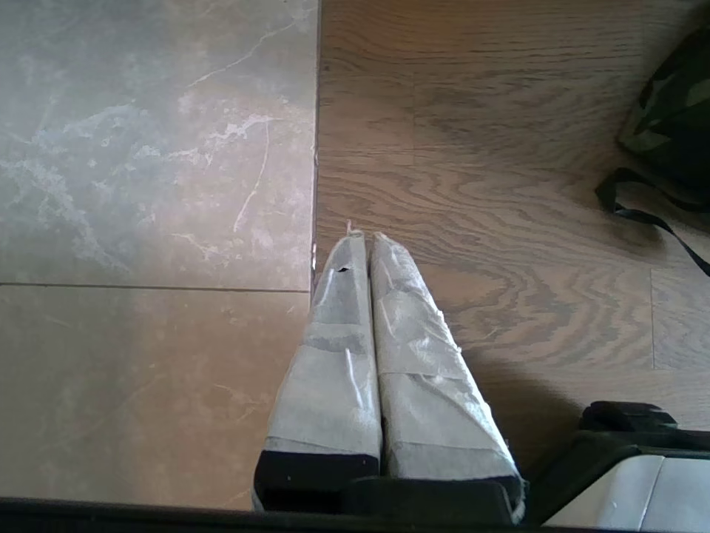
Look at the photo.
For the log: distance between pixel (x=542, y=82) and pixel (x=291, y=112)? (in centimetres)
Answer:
roughly 34 centimetres
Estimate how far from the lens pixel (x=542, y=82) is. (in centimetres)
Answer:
roughly 67 centimetres
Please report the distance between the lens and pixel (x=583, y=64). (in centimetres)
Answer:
roughly 67 centimetres
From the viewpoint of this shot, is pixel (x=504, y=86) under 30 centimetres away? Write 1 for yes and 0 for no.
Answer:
0
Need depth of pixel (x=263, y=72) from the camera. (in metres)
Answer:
roughly 0.65 metres
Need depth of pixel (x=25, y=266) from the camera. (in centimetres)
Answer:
roughly 60 centimetres
